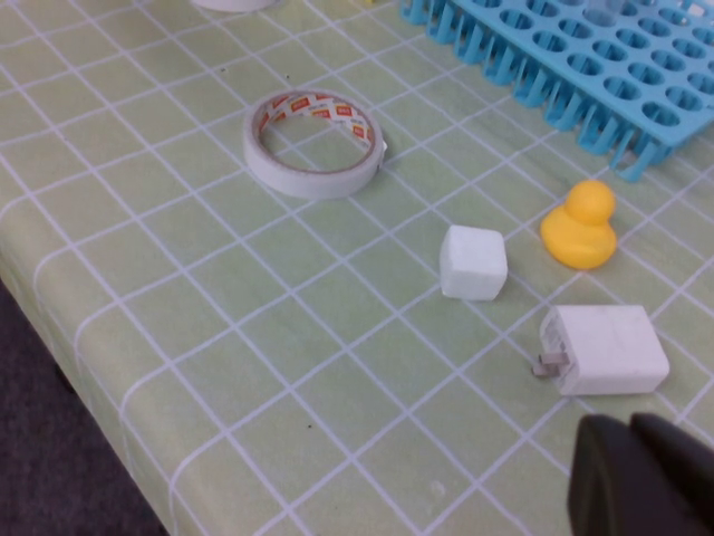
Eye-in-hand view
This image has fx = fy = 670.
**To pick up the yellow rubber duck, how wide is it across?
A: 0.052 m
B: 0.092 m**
A

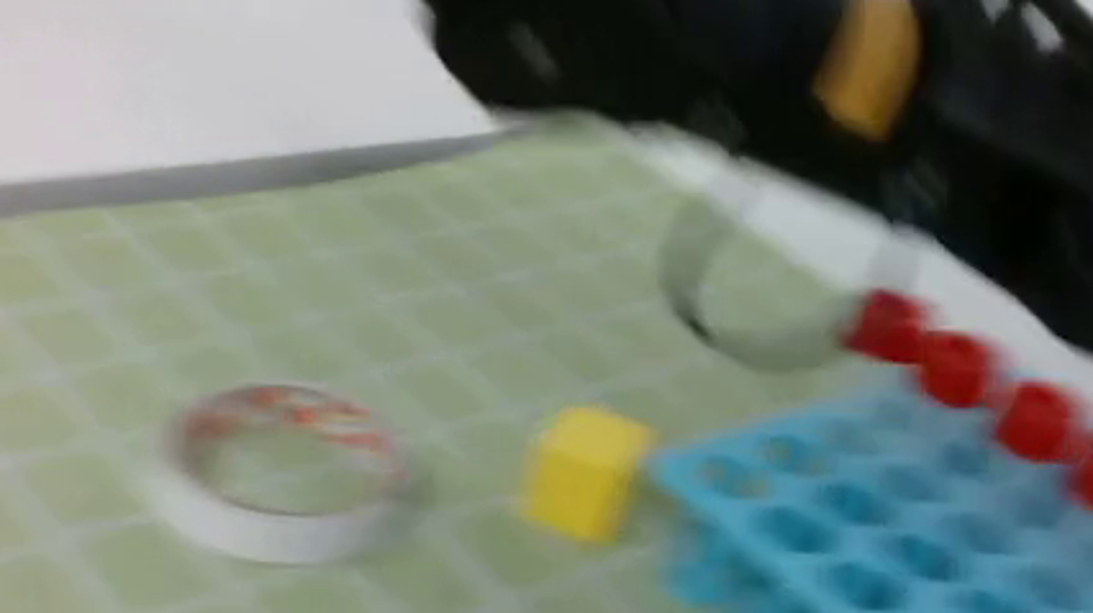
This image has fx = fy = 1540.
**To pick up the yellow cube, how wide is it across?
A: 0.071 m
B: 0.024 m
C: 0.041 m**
C

